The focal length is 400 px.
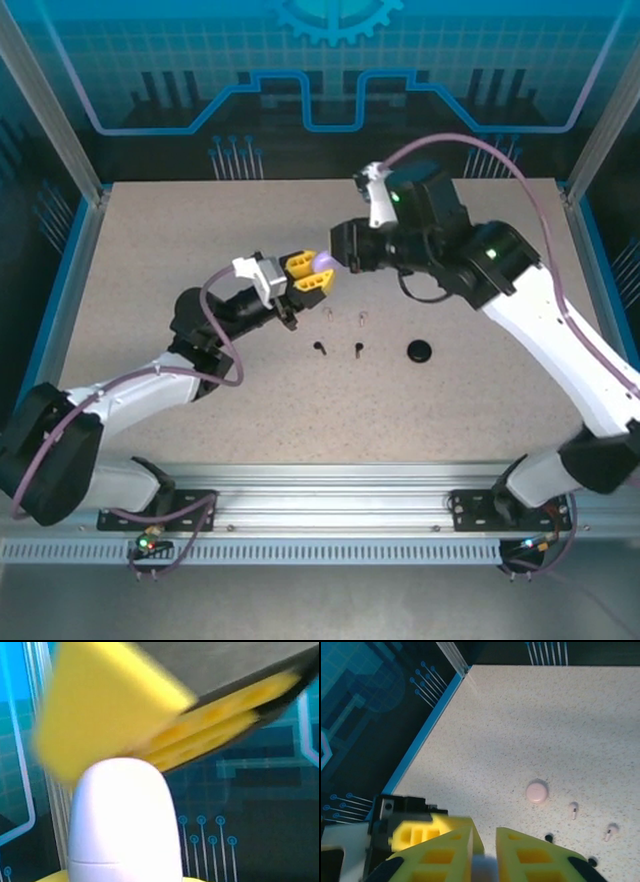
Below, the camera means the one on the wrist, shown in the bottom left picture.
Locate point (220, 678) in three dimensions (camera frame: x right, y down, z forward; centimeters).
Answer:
(1.2, -1.6, 7.7)

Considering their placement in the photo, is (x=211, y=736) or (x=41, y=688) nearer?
(x=211, y=736)

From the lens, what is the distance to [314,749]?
2.176ft

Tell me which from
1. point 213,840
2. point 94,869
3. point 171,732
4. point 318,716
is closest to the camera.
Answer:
point 94,869

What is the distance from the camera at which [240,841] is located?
0.745m

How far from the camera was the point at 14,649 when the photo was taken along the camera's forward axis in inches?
30.32

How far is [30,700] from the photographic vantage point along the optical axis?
2.651 ft

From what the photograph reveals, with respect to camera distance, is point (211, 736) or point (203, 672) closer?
point (203, 672)

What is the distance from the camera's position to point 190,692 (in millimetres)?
76

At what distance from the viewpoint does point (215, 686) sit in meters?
0.077

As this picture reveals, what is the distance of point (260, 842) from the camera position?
73.1cm

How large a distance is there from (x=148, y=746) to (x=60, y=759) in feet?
0.070

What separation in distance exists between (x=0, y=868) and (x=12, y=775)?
176mm

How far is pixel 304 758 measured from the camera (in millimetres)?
672

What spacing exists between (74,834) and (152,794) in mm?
15

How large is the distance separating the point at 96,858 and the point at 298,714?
0.647 meters

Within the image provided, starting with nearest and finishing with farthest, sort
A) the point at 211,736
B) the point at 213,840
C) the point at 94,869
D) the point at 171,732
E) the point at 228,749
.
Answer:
the point at 94,869
the point at 171,732
the point at 211,736
the point at 228,749
the point at 213,840

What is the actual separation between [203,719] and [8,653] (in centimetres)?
76.3

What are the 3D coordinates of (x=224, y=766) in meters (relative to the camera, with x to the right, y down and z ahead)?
(0.115, 0.007, 0.726)

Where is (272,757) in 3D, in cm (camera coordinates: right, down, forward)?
(19.0, -0.7, 69.1)

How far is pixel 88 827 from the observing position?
67 millimetres

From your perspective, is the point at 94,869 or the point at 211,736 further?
the point at 211,736

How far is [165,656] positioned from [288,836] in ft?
2.248
